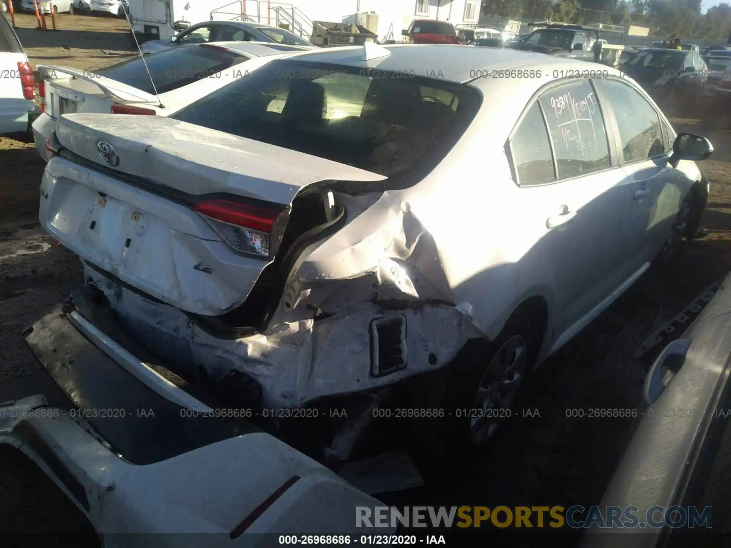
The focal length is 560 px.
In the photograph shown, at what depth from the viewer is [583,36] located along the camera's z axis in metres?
17.5

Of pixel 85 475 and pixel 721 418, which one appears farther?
pixel 85 475

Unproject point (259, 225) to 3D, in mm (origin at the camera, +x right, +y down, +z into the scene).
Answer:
(-326, -150, 1716)

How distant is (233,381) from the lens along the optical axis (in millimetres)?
2012

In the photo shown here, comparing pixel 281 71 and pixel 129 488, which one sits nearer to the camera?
pixel 129 488

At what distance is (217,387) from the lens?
2.04 m

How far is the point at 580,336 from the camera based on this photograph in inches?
151

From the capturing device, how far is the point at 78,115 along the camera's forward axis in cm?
245

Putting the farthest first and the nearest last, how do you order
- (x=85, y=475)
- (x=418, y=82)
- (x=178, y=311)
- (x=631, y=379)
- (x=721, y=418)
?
1. (x=631, y=379)
2. (x=418, y=82)
3. (x=178, y=311)
4. (x=85, y=475)
5. (x=721, y=418)

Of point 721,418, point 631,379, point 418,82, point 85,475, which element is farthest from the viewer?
point 631,379

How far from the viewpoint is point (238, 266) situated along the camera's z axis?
1.74 meters

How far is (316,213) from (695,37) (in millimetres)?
74452

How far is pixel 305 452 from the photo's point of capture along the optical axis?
204 cm

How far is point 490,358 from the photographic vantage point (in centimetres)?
230

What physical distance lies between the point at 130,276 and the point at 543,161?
185 centimetres

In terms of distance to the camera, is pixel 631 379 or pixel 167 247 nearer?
pixel 167 247

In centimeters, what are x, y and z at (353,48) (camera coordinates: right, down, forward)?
(-7, -136, 336)

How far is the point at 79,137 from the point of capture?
2.21 meters

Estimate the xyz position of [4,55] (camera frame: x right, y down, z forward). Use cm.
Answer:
(-419, -254, 648)

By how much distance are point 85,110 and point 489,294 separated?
417 cm

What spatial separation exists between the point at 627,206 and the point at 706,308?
1.02 metres

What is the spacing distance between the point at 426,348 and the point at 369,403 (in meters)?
0.30

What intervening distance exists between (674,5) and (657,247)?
276 feet
